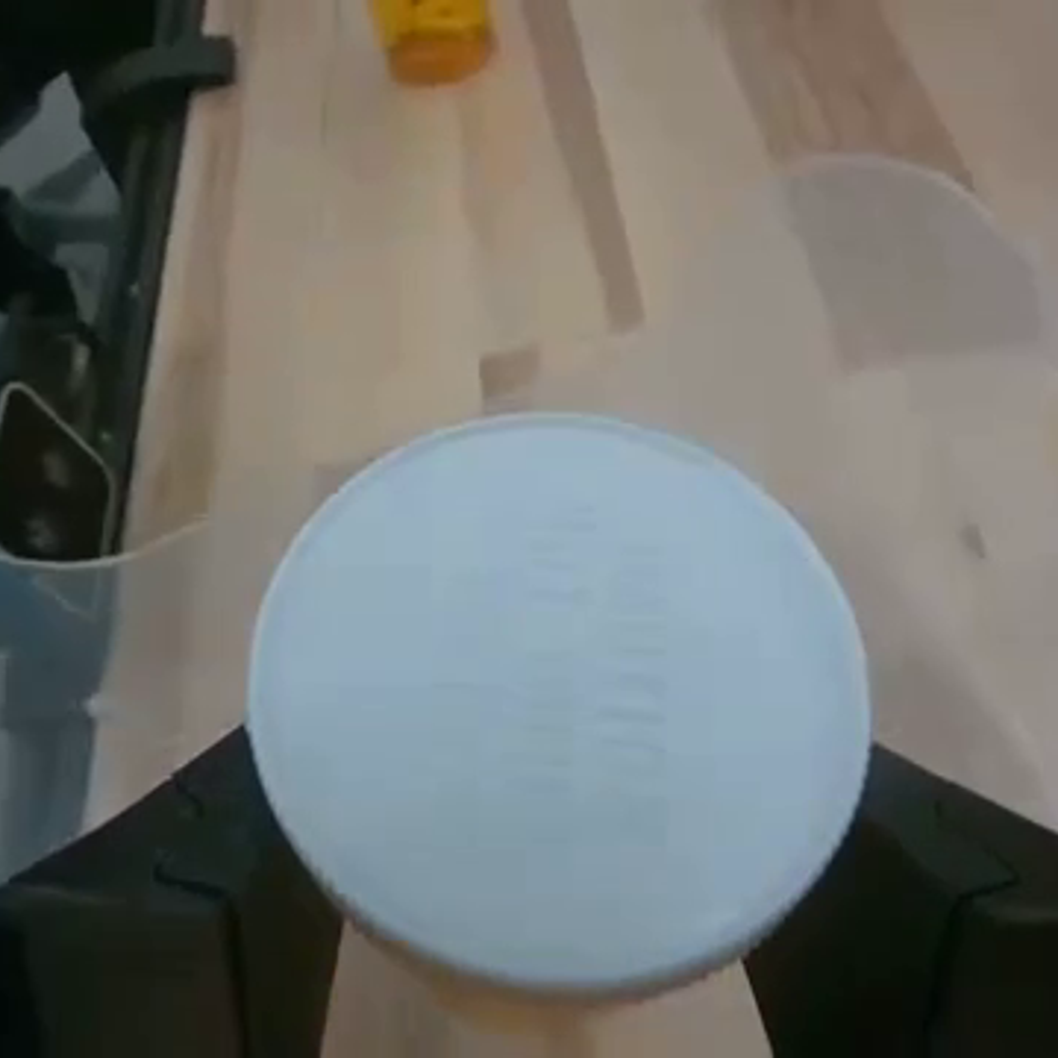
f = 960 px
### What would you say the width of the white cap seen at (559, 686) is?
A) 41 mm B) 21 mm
A

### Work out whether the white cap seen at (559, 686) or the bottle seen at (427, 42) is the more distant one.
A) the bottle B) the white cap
A

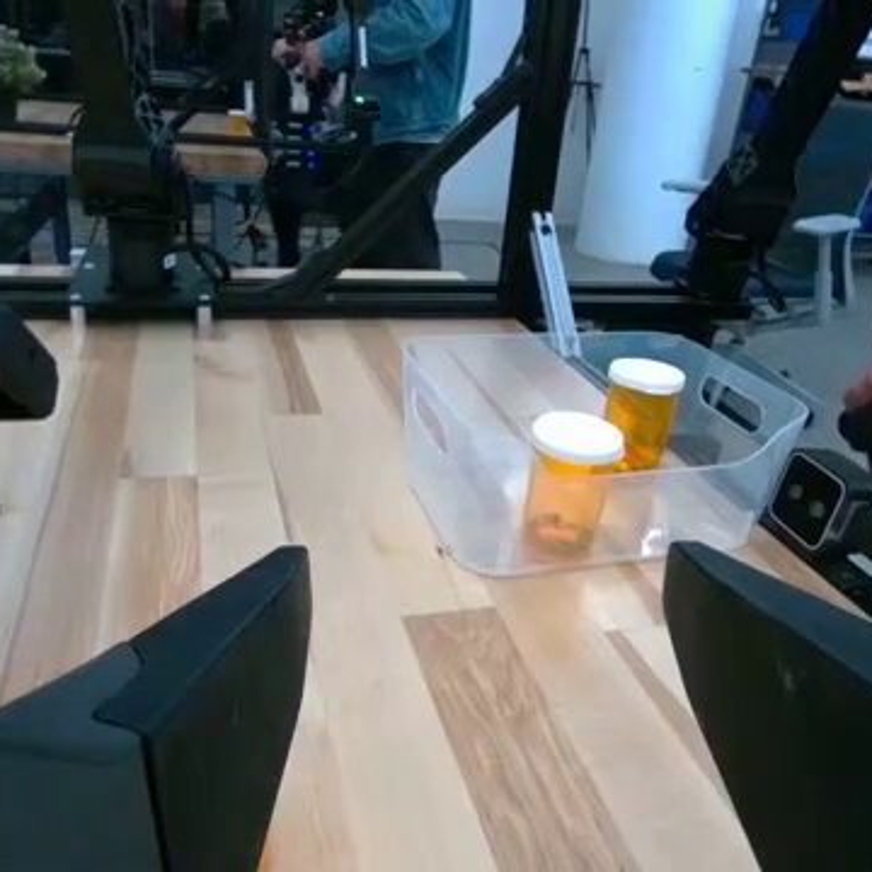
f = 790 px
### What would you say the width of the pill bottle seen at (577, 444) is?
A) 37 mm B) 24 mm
A

